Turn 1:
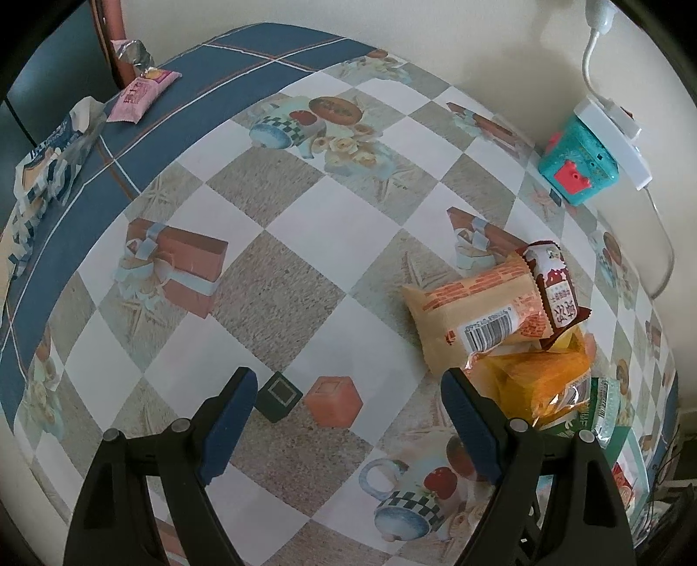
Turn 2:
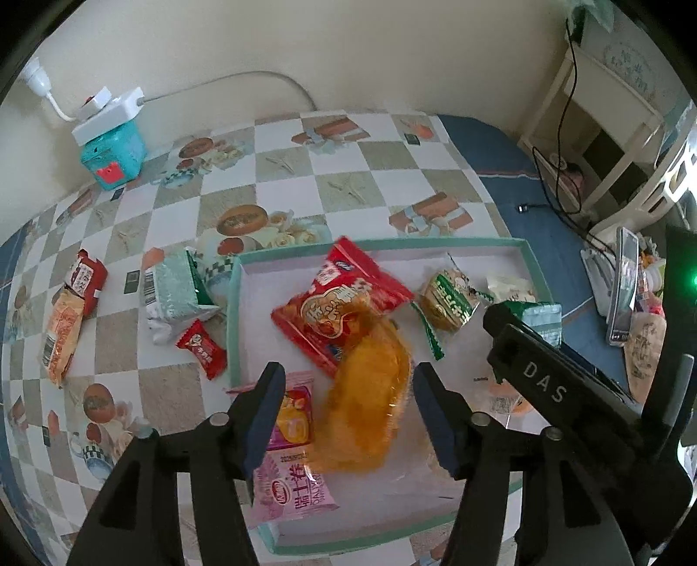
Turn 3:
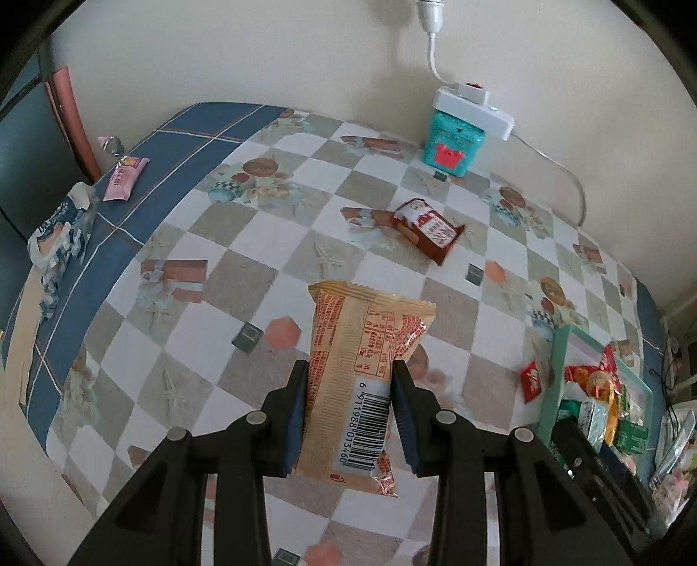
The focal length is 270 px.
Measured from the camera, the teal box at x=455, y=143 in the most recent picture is 30.5 centimetres away.
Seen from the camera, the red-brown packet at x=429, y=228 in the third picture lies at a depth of 26.4 centimetres.
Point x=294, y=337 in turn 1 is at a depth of 14.5 centimetres.
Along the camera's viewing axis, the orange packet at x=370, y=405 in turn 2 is 14.8 centimetres out.
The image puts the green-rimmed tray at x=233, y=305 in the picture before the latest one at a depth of 18.5 centimetres.
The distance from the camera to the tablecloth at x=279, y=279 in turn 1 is 15.3 centimetres.
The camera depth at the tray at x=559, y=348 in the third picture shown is 22.7 centimetres.
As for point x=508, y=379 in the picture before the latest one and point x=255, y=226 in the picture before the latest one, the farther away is point x=255, y=226 in the picture before the latest one.
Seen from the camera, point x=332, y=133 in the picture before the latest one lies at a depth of 31.1 centimetres.
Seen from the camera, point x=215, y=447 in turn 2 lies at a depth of 6.1 centimetres.
